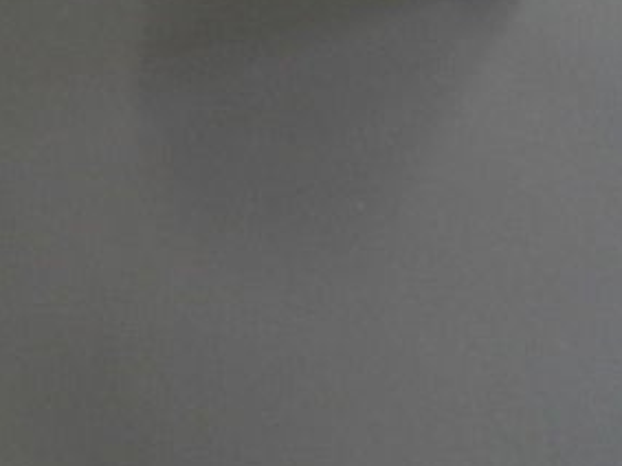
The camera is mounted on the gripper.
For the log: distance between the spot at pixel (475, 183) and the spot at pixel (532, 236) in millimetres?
19 mm
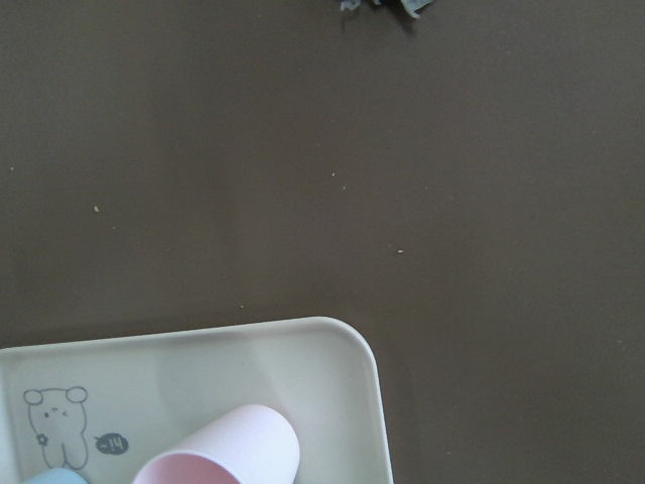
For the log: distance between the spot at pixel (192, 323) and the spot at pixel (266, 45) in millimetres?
185 mm
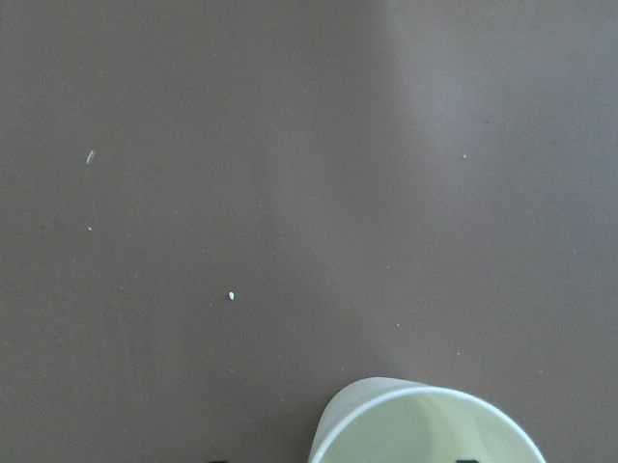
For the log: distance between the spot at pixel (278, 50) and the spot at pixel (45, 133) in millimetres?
125 mm
